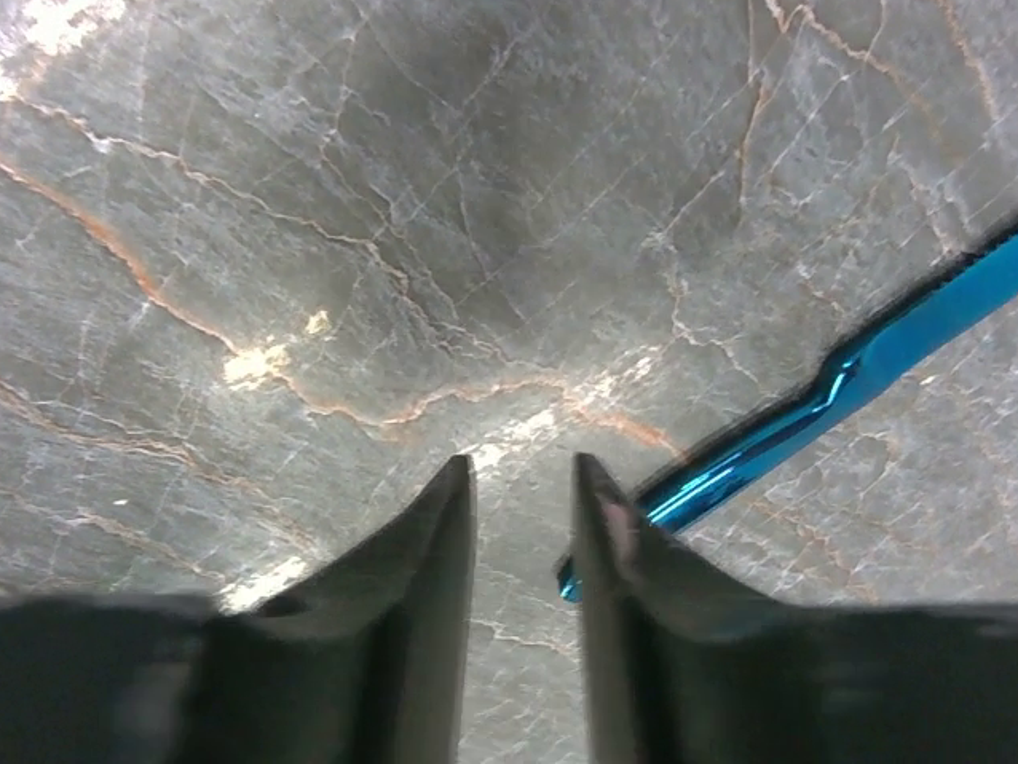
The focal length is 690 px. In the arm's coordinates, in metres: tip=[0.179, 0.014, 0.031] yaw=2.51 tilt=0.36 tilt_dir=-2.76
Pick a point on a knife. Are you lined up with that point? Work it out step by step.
Knife: at (994, 273)
Spot straight below the gripper: (501, 405)
Gap right in the image ≈ 0.129 m
Gap up in the image ≈ 0.024 m
Image right, in the arm's axes = (cos(yaw), sin(yaw)) = (cos(2.51), sin(2.51)) = (-0.807, 0.590)
Image up, in the arm's axes = (-sin(yaw), cos(yaw)) = (-0.590, -0.807)
Move = gap right × image right + gap up × image up = 0.129 × (-0.807, 0.590) + 0.024 × (-0.590, -0.807) = (-0.118, 0.057) m
New position = tip + move = (0.179, 0.014) + (-0.118, 0.057) = (0.061, 0.071) m
Length of the move = √((-0.118)² + 0.057²) = 0.131 m
Lined up (within 0.02 m)? 0.131 ≥ 0.02, so no
